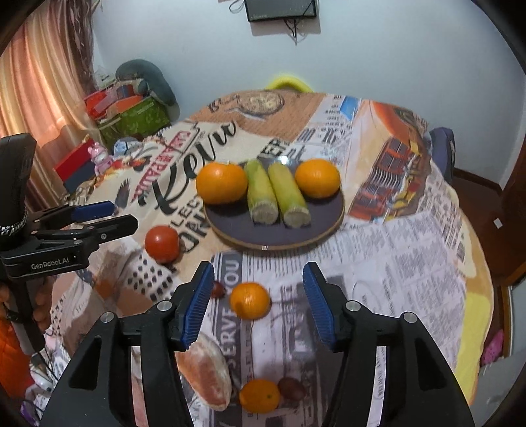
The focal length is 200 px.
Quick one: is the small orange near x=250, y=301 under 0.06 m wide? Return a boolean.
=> true
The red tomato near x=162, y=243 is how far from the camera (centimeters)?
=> 22.2
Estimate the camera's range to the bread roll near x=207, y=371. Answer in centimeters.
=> 13.3
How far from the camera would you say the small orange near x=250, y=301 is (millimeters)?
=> 174
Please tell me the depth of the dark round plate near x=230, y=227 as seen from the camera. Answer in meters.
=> 0.253
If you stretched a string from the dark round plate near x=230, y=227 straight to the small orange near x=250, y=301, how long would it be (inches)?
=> 4.1
